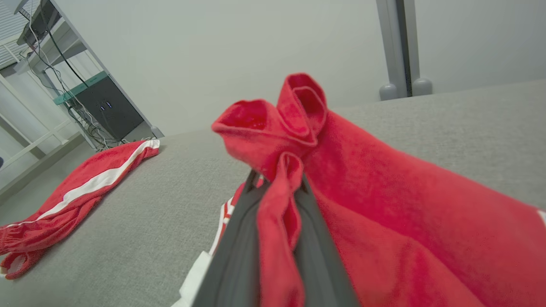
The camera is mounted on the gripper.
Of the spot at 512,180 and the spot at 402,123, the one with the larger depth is the spot at 402,123.
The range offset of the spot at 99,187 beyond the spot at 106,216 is 5.4 cm.
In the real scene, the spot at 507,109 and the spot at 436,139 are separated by 7.7 cm, point to point.
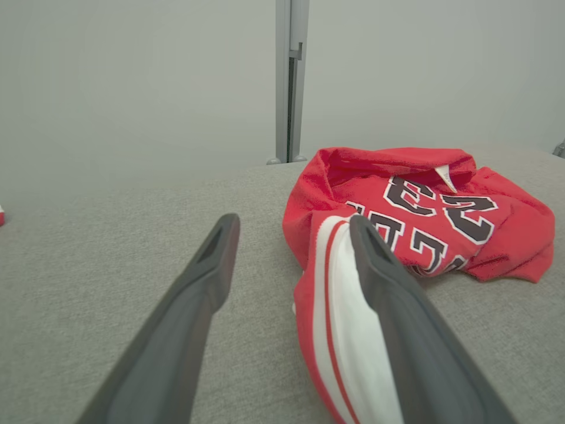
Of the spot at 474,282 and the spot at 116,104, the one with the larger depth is the spot at 116,104.
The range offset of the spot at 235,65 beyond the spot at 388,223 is 39.3 cm.
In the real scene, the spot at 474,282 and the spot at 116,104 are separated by 65.7 cm, point to point.
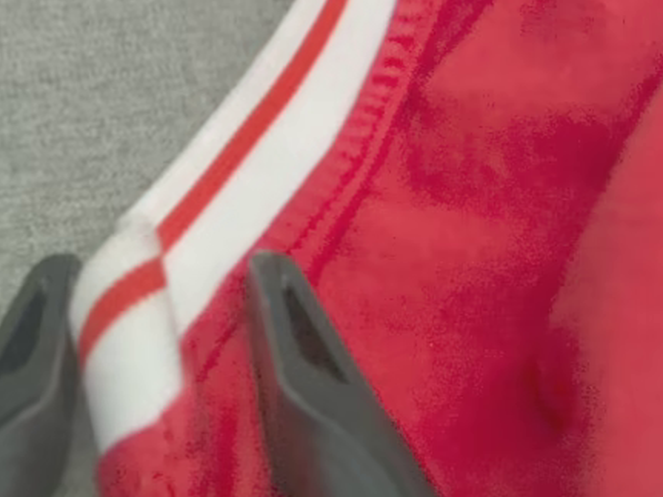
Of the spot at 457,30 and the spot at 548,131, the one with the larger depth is the spot at 457,30.
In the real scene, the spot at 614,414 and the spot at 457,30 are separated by 7.8 cm, point to point.
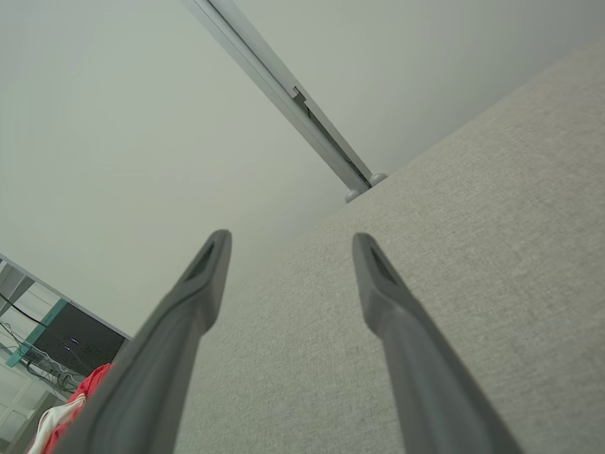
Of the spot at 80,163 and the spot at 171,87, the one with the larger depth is the spot at 80,163.
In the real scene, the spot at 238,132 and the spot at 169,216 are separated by 30.8 cm, point to point.
